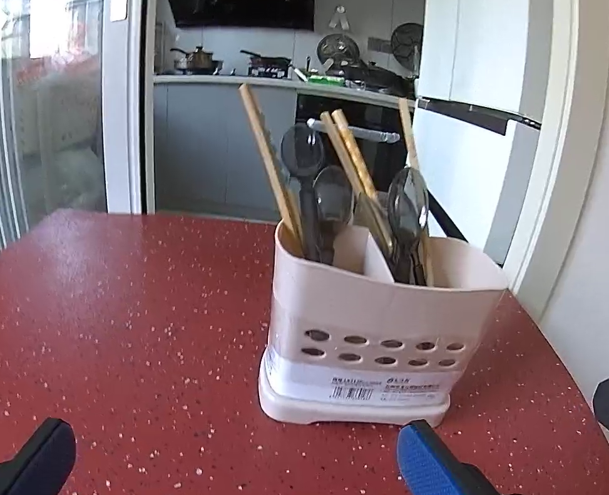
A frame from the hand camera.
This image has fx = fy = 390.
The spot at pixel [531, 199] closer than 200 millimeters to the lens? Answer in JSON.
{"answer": false}

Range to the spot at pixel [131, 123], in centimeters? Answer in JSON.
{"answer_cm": 56}

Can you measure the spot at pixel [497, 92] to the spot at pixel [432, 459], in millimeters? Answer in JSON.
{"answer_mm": 774}

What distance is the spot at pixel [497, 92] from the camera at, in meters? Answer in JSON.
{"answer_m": 0.66}

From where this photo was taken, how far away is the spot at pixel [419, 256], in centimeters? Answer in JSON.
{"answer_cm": 29}

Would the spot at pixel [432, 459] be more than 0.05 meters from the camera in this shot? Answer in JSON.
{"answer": true}

